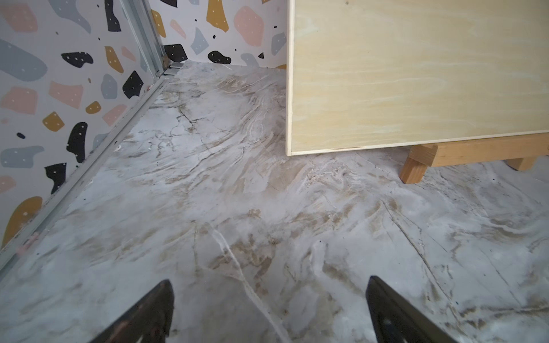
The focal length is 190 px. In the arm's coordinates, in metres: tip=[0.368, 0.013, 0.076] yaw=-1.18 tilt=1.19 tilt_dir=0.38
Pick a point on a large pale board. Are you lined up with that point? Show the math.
Large pale board: pixel (412, 72)
Spot straight below the gripper: (269, 309)
Error right in the image ≈ 0.112 m
Error up in the image ≈ 0.136 m
Image right, in the arm's axes = (cos(yaw), sin(yaw)) = (cos(-1.18), sin(-1.18)) = (0.381, -0.925)
Image up, in the arm's axes = (-sin(yaw), cos(yaw)) = (0.925, 0.381)
Move = error right × image right + error up × image up = 0.112 × (0.381, -0.925) + 0.136 × (0.925, 0.381) = (0.168, -0.052) m
New position = tip + move = (0.368, 0.013) + (0.168, -0.052) = (0.536, -0.039) m
Length of the move = √(0.168² + (-0.052)²) = 0.176 m
Lined up (within 0.02 m)? 0.176 ≥ 0.02, so no
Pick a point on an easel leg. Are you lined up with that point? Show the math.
Easel leg: pixel (412, 172)
Spot straight below the gripper: (269, 309)
Error right in the image ≈ 0.158 m
Error up in the image ≈ 0.119 m
Image right, in the arm's axes = (cos(yaw), sin(yaw)) = (cos(-1.18), sin(-1.18)) = (0.381, -0.925)
Image up, in the arm's axes = (-sin(yaw), cos(yaw)) = (0.925, 0.381)
Move = error right × image right + error up × image up = 0.158 × (0.381, -0.925) + 0.119 × (0.925, 0.381) = (0.170, -0.101) m
New position = tip + move = (0.368, 0.013) + (0.170, -0.101) = (0.538, -0.088) m
Length of the move = √(0.170² + (-0.101)²) = 0.198 m
Lined up (within 0.02 m)? 0.198 ≥ 0.02, so no
